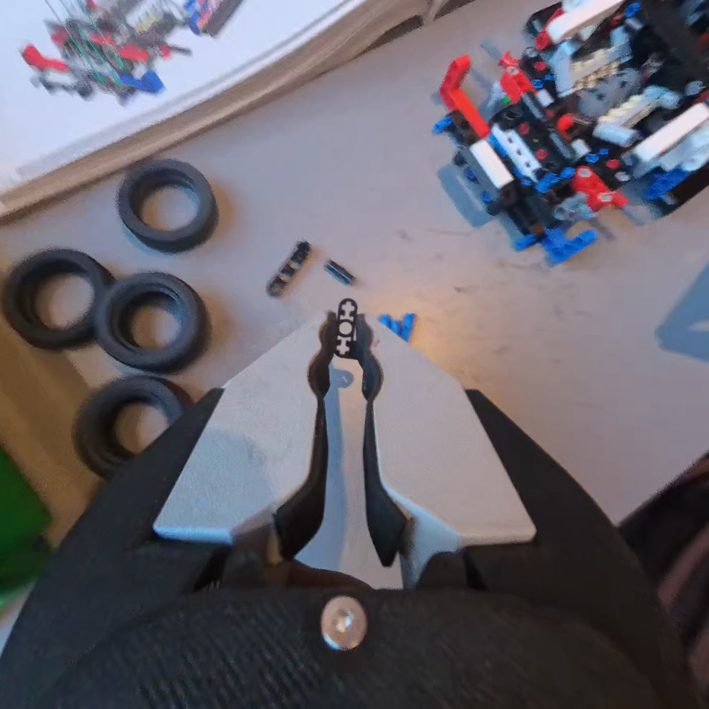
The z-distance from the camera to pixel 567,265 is 21.8cm.
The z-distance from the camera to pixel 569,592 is 5.7cm.
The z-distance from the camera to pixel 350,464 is 18.5cm.
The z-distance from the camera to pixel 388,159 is 21.2cm.
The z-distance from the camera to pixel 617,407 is 21.0cm.
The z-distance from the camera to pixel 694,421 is 21.5cm.
